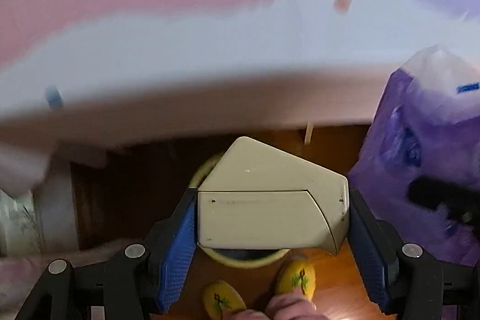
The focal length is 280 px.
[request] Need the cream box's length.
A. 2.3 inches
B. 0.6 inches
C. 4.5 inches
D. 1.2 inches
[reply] A
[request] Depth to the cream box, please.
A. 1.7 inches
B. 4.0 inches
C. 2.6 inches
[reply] B
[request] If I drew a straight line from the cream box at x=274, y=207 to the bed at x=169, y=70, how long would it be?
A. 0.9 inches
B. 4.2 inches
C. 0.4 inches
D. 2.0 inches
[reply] B
